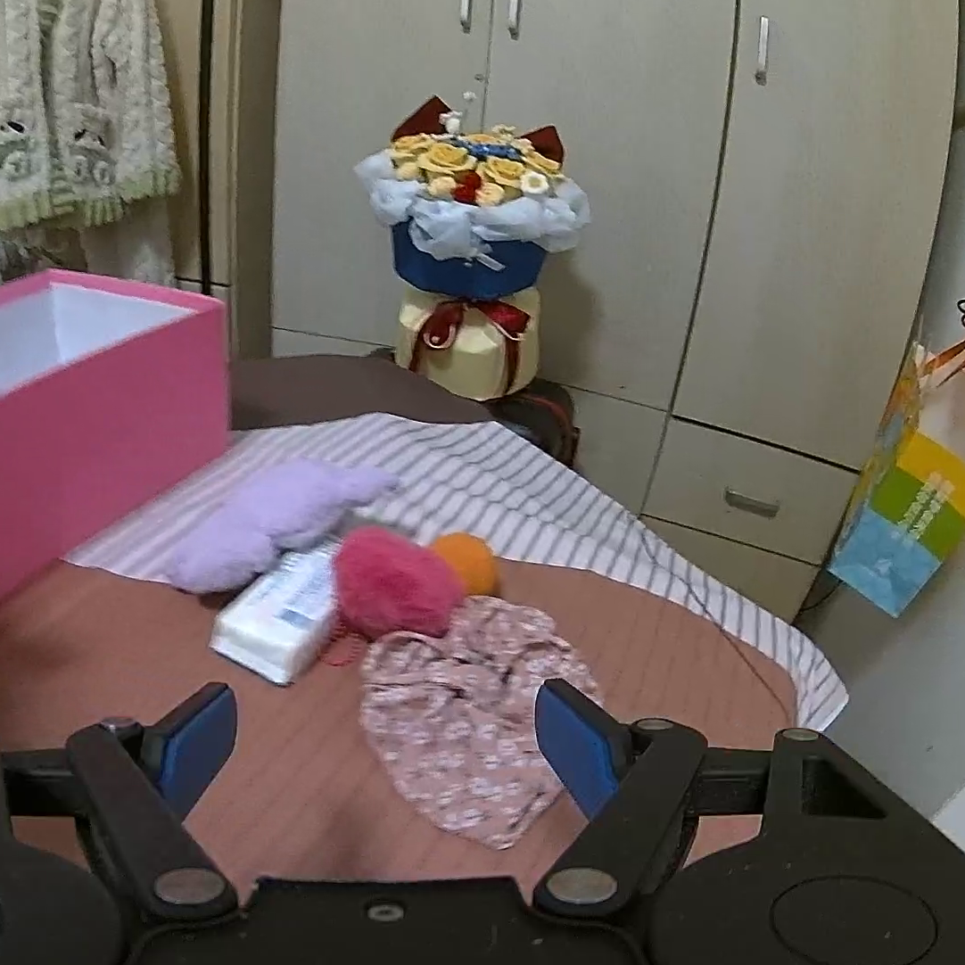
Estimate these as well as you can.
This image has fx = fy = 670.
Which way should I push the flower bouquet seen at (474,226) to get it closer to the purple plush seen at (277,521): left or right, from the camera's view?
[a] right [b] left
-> b
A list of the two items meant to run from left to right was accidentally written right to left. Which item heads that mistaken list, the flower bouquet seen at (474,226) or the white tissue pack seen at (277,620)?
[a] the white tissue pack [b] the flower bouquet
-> b
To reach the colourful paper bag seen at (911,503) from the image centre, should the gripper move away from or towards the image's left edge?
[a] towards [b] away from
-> b
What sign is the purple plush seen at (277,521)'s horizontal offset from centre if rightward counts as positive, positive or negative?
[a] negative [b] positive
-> a
